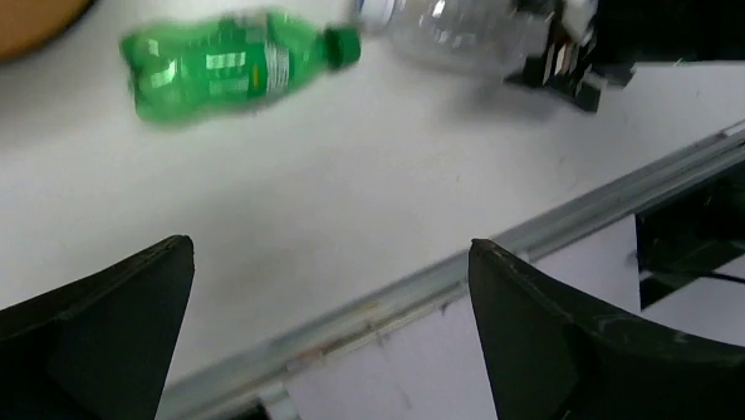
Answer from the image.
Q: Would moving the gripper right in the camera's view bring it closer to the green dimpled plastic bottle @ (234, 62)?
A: no
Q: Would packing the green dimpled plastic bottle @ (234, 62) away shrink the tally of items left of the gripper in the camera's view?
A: yes
